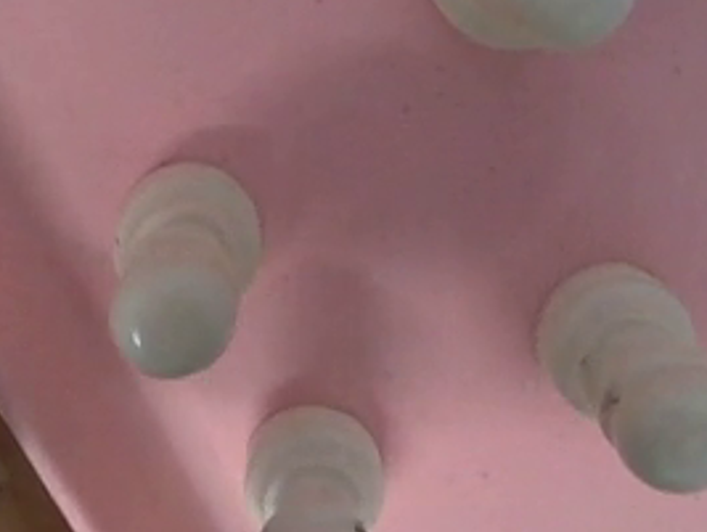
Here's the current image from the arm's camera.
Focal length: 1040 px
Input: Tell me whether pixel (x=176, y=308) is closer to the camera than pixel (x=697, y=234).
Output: Yes
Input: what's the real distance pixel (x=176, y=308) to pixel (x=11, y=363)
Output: roughly 2.7 cm
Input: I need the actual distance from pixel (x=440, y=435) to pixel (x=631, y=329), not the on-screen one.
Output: approx 2.7 cm
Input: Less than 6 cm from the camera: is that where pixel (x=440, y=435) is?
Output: No
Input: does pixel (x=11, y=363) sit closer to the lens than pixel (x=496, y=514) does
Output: Yes
